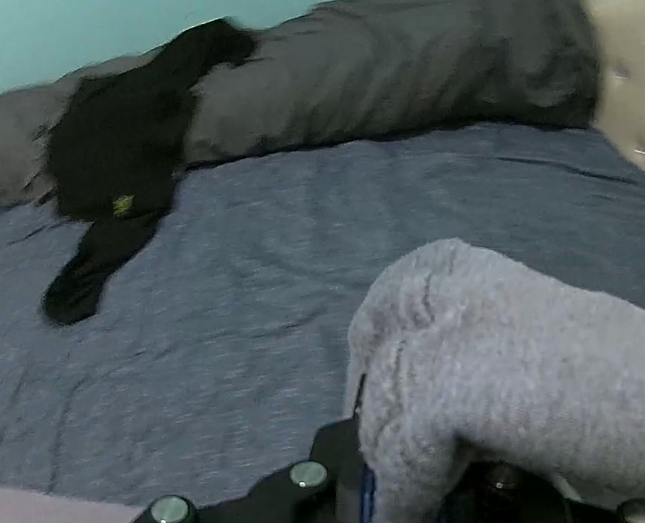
Prompt: which is nearer, pixel <596, 157> or pixel <640, 391>
Response: Pixel <640, 391>

Prompt: Who's closer to the camera, pixel <253, 421> or pixel <465, 26>?
Response: Pixel <253, 421>

Prompt: Depth to pixel <391, 149>, please.
Response: 75.7cm

Prompt: checking depth order, pixel <246, 195> or pixel <299, 397> nearer the camera?
Response: Pixel <299, 397>

